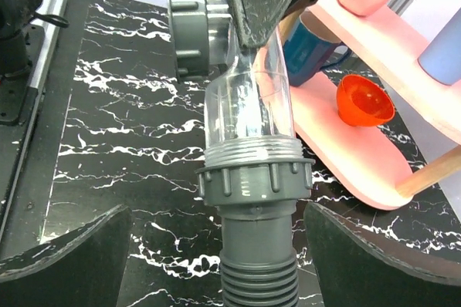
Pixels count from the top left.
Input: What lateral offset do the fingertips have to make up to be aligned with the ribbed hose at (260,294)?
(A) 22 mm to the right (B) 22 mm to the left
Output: (A) 22 mm to the right
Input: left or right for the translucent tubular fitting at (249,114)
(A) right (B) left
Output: (A) right
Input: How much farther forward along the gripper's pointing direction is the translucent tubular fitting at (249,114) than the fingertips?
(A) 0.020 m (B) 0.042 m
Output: (B) 0.042 m
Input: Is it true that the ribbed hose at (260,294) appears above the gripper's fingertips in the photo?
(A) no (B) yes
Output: (A) no
